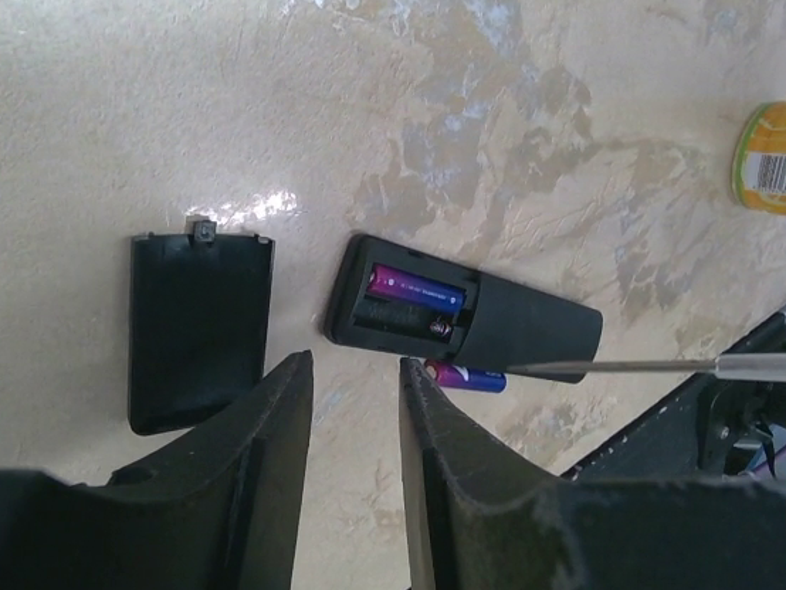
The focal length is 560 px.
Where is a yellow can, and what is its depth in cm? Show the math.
Pixel: (781, 166)
Endpoints: (781, 102), (781, 213)
Apparent size = 213 - 102 = 111 px
Real size ≈ 6.3 cm
Distance from the camera = focal length * real size / apparent size = 560 * 6.3 / 111 = 31.8 cm
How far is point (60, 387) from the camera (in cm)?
14.4
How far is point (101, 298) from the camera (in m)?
0.143
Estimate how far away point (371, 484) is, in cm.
22.3
